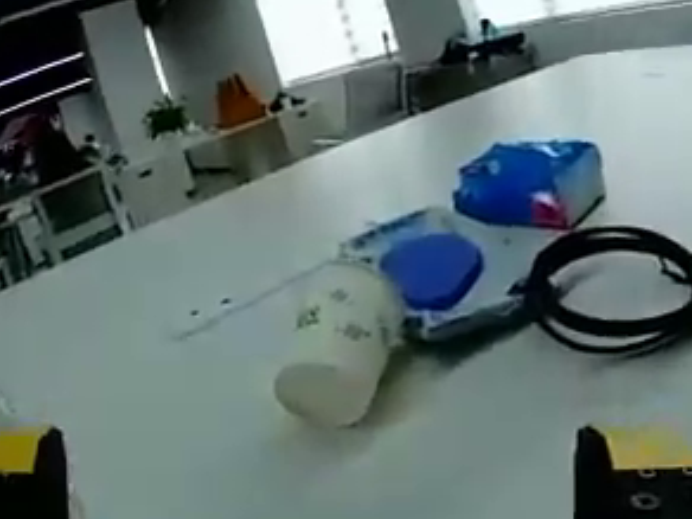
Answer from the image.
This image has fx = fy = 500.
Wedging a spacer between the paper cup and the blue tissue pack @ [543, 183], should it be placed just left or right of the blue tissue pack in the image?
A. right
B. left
B. left
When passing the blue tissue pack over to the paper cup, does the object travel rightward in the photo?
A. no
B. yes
A. no
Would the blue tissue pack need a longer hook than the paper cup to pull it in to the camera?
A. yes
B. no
A. yes
